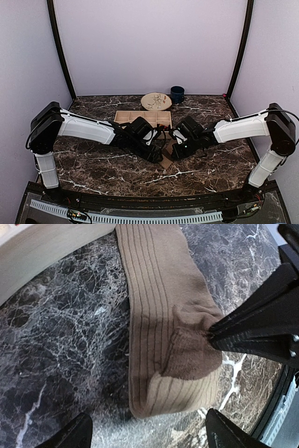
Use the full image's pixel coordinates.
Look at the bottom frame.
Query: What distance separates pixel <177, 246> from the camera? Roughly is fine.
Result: About 15 cm
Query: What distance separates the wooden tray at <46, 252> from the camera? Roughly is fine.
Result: About 9 cm
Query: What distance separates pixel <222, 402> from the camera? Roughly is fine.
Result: About 16 cm
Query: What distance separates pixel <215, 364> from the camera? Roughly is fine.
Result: About 11 cm
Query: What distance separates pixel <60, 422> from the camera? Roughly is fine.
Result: About 10 cm
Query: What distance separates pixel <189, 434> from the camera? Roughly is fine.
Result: About 14 cm
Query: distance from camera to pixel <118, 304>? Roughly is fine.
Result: About 12 cm
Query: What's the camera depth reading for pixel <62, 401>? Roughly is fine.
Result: About 10 cm
